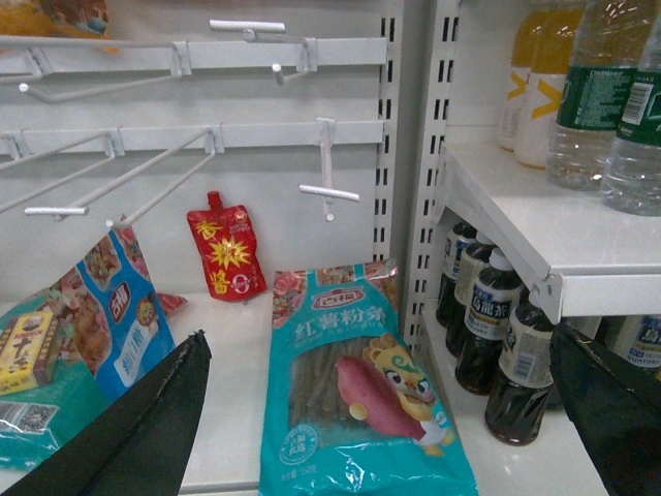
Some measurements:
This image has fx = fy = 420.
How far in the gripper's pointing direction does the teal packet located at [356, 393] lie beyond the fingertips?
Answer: approximately 23.1 centimeters
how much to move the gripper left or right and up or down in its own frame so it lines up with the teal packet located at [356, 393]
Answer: right by 1.2 centimeters; down by 27.9 centimeters
